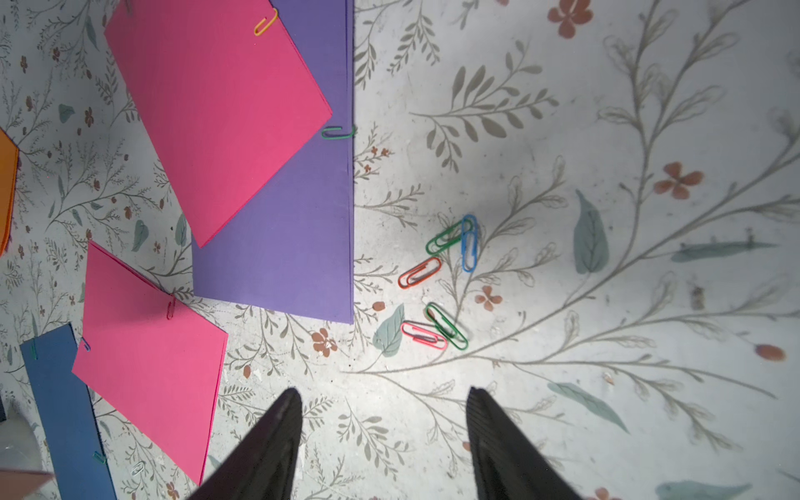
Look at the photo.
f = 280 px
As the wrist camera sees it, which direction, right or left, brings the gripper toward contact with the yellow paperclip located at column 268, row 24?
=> left
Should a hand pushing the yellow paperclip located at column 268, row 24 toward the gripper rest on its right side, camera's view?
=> no
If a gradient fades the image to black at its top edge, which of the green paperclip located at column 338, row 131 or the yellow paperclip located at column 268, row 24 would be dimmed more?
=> the yellow paperclip
